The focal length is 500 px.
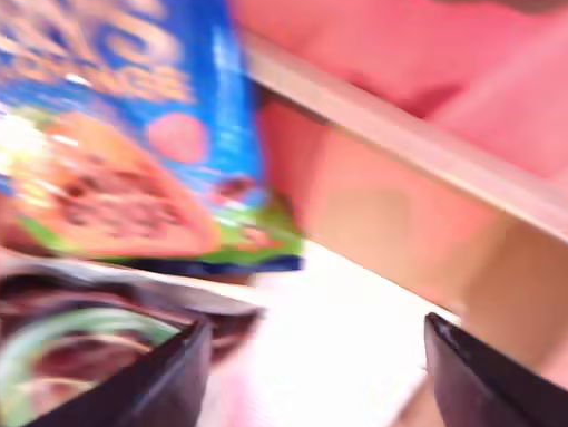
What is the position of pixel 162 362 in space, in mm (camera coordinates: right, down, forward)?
(-25, 31, 105)

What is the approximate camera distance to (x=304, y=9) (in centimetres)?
17.5

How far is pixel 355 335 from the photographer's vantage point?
214mm

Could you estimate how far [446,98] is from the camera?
0.178 meters

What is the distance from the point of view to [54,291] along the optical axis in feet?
0.660

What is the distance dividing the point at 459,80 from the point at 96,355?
0.548ft

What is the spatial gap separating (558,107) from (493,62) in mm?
28

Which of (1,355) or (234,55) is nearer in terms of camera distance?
(234,55)

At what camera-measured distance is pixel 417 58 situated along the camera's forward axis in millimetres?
175

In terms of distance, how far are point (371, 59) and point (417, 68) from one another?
0.053 feet

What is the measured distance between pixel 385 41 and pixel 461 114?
0.037m

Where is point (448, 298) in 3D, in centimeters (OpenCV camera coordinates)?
(6.7, 3.4, 20.3)

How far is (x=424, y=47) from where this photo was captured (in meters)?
0.174

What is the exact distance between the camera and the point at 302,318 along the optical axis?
21.4 centimetres

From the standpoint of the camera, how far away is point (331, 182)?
0.633 ft

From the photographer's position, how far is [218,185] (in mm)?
149

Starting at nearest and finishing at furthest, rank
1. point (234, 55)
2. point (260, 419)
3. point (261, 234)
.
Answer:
point (234, 55), point (261, 234), point (260, 419)

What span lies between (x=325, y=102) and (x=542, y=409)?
0.258 ft

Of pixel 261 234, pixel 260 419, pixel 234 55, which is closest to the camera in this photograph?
pixel 234 55

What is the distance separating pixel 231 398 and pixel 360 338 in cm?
6.8

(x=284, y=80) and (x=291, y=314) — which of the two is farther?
(x=291, y=314)

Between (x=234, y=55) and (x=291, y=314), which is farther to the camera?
(x=291, y=314)

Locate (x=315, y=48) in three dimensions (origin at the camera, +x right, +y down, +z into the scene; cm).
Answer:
(1.1, -5.8, 17.8)
